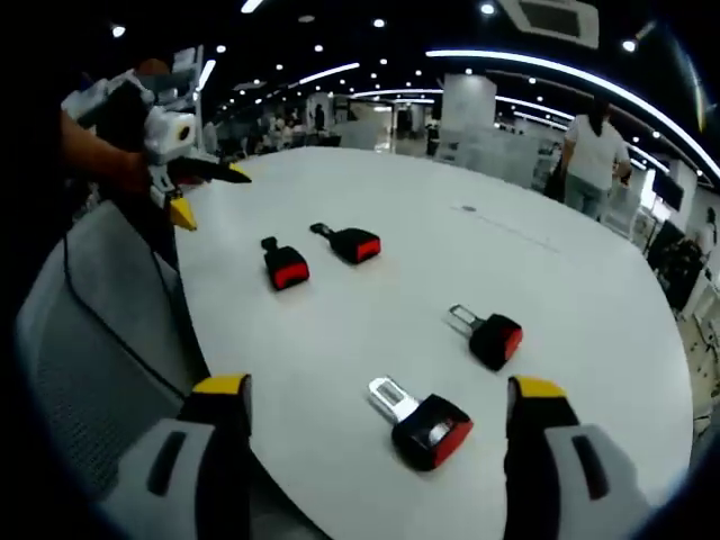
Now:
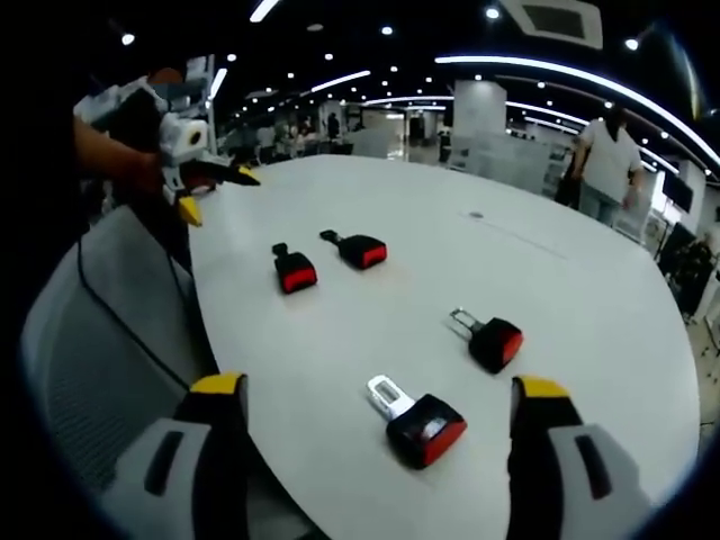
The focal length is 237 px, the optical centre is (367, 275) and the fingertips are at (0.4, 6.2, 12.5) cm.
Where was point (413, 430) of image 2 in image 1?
[420, 432]
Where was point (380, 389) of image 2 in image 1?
[382, 391]
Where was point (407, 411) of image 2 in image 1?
[413, 413]
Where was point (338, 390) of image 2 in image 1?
[337, 391]
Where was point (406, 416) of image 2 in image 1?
[412, 419]
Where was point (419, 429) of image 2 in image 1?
[426, 431]
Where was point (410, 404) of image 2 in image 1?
[414, 405]
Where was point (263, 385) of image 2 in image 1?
[262, 385]
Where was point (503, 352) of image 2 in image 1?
[504, 349]
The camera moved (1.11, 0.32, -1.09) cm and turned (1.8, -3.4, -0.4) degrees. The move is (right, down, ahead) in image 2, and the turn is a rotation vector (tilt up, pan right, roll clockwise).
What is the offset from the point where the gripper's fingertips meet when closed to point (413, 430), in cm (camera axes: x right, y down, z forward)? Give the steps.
Match in image 1: (420, 432)
Lens distortion: too large to triangulate
Estimated depth: about 13.9 cm
Right of the camera: about 3.2 cm
Down from the camera: about 10.9 cm
Offset = (right, down, depth) - fingertips = (3.2, 10.9, 13.9) - (0.4, 6.2, 12.5) = (2.8, 4.7, 1.4) cm
Would closing now pinch that exact spot? no
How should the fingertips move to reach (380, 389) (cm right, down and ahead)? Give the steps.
Match in image 1: (382, 391)
Lens distortion: small
Without the rotation = (382, 391) rotated by (-1.8, 3.4, 0.4) degrees = (396, 401)
Shift in x = 396 - 380 = 16 px
Pixels from centre = 396 - 367 = 29 px
Depth = (focal length * move right - pixels from centre * move ahead) / shift = (237 * 1.11 - 29 * (-1.09)) / 16 = (263.07 - (-31.61)) / 16 = 294.68 / 16 = 18.4 cm
Right of the camera: about 1.1 cm
Down from the camera: about 9.7 cm
Offset = (right, down, depth) - fingertips = (1.1, 9.7, 18.4) - (0.4, 6.2, 12.5) = (0.7, 3.5, 5.9) cm
Would closing now pinch that exact spot? no
